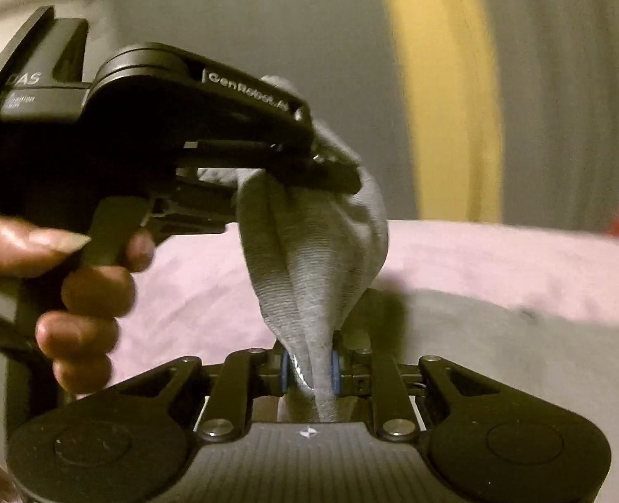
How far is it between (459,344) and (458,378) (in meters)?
0.221

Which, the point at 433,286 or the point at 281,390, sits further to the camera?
the point at 433,286

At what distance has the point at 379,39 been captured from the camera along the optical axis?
33.67 inches

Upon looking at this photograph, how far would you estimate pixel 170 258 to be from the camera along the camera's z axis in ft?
1.781

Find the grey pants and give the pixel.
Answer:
(312, 266)

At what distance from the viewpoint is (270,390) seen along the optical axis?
88 millimetres

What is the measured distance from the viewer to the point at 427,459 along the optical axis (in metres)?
0.046

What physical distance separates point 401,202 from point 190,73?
1.200m

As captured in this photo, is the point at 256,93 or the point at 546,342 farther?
the point at 546,342

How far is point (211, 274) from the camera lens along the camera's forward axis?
0.452 meters

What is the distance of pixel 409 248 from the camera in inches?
16.04

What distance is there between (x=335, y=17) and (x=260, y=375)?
1.184 meters

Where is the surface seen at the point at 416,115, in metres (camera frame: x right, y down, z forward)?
(0.377, -0.482, 0.964)

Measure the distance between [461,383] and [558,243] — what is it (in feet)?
1.354

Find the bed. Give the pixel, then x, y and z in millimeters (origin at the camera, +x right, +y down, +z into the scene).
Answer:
[489,254], at (237, 3, 353)

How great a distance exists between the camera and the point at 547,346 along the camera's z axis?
226mm

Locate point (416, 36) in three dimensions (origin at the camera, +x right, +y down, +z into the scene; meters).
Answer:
(0.358, -0.720, 0.791)

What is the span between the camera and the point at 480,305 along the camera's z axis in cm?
29.2
